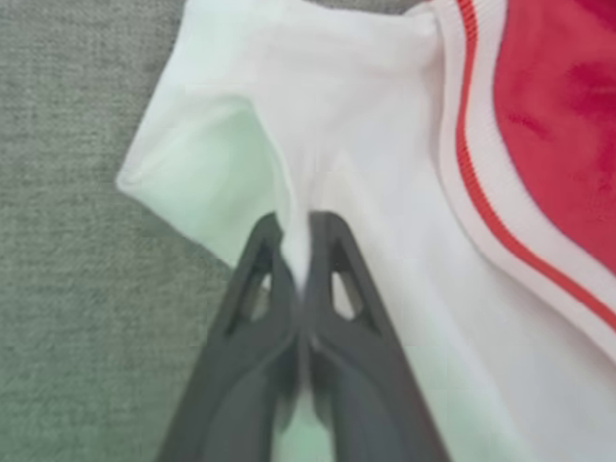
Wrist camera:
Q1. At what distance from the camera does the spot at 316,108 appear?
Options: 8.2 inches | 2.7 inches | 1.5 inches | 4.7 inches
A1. 4.7 inches

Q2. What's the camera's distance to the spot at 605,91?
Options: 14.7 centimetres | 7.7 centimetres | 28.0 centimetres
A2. 14.7 centimetres

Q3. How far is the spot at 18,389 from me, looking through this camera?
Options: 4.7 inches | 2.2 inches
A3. 4.7 inches

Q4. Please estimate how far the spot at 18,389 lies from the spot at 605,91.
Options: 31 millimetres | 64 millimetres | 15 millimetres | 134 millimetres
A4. 134 millimetres

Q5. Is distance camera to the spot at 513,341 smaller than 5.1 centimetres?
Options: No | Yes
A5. No

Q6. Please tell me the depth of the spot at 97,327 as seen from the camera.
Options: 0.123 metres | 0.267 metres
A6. 0.123 metres

